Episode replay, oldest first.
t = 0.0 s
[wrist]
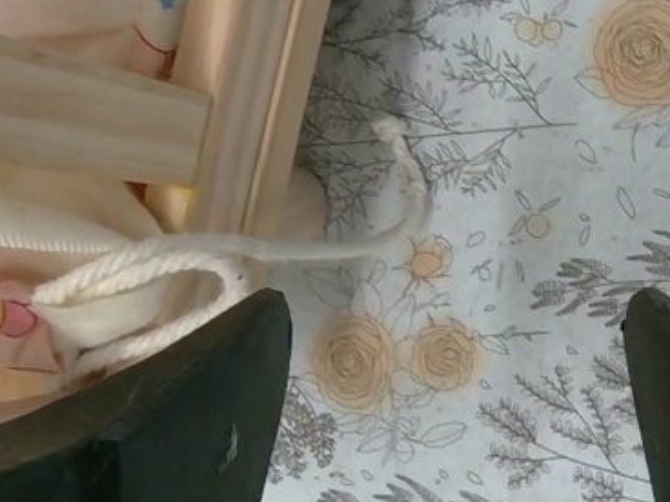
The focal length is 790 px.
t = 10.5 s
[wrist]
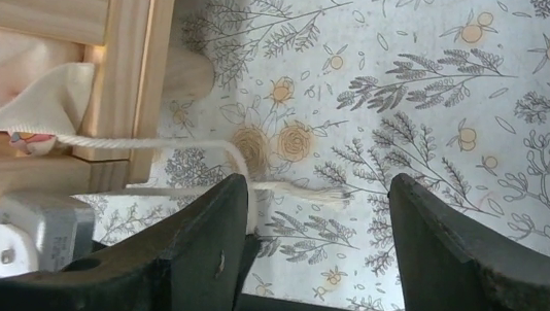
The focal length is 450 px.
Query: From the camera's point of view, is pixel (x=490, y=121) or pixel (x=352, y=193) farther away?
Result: Pixel (x=352, y=193) lies farther out.
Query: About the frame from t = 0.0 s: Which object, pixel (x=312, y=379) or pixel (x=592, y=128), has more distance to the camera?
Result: Farther: pixel (x=312, y=379)
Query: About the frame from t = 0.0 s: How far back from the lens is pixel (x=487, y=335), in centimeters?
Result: That's 30.4 cm.
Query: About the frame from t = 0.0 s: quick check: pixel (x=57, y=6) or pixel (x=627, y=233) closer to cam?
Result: That would be pixel (x=57, y=6).
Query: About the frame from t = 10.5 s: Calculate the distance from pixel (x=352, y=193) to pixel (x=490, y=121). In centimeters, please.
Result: About 9.9 cm.
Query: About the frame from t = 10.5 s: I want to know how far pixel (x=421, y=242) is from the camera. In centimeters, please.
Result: That's 10.3 cm.
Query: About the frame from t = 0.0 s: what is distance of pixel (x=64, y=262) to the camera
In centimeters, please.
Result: 20.7 cm.
